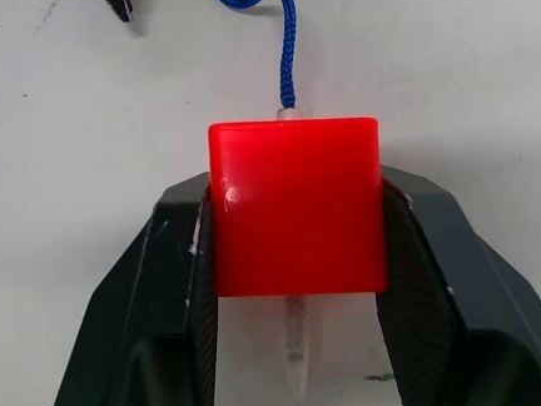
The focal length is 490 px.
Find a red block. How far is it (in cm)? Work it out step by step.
Location: (294, 183)
Opposite edges: (293, 121), (301, 294)
Apparent size = sqrt((301 - 293)**2 + (294 - 121)**2) = 173 px
Physical size ~ 2.9 cm
Distance from the camera = focal length * physical size / apparent size = 490 * 2.9 / 173 = 8.2 cm
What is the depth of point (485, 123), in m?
0.106
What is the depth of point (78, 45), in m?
0.118
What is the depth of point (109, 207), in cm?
10.9
